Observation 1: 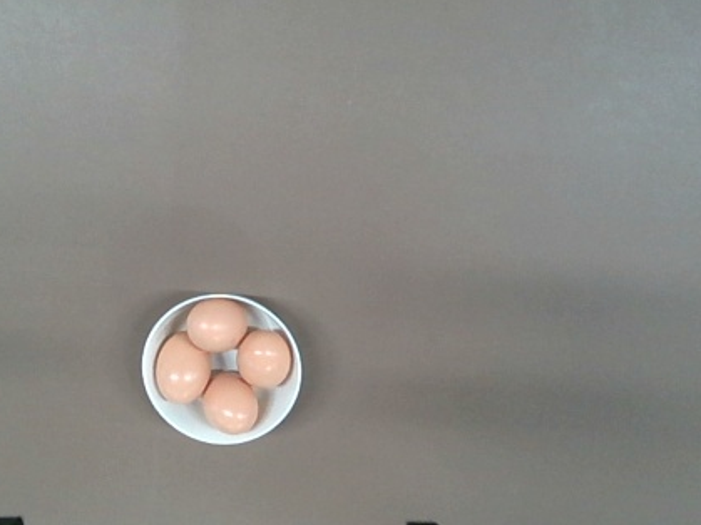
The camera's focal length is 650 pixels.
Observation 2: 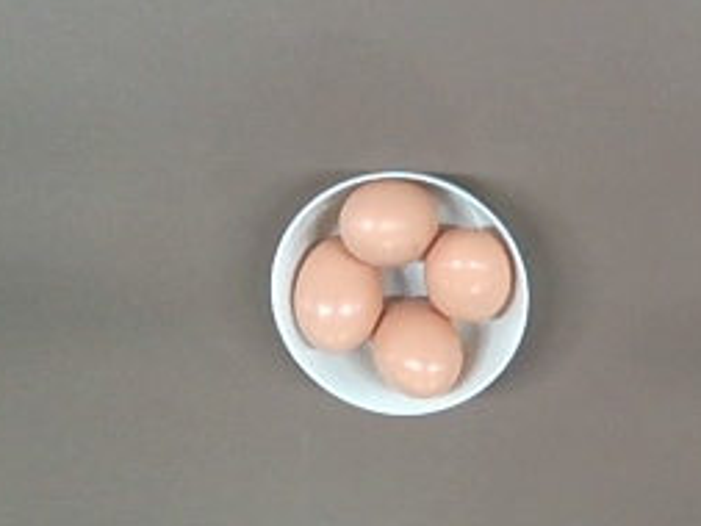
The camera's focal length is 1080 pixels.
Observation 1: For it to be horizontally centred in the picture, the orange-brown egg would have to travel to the right.
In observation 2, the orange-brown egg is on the right.
